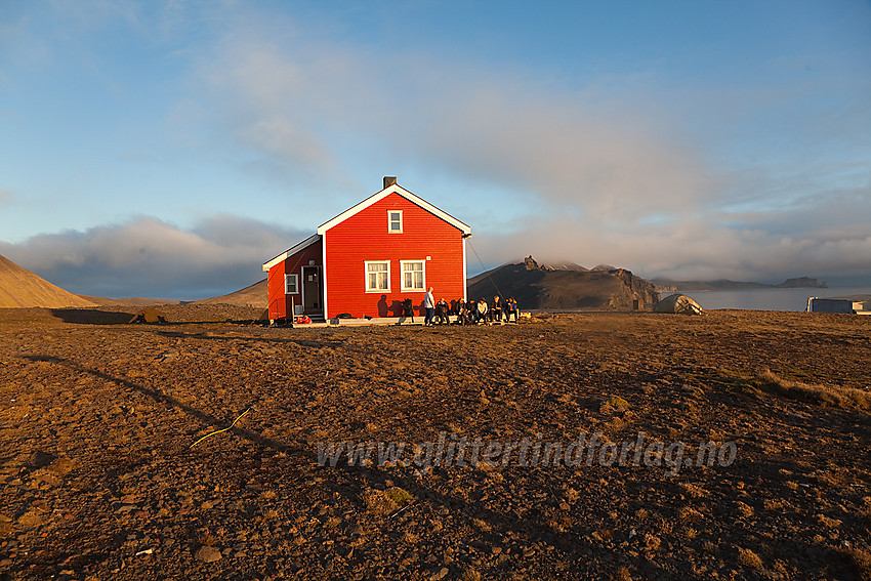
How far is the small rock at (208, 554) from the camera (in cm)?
460.5
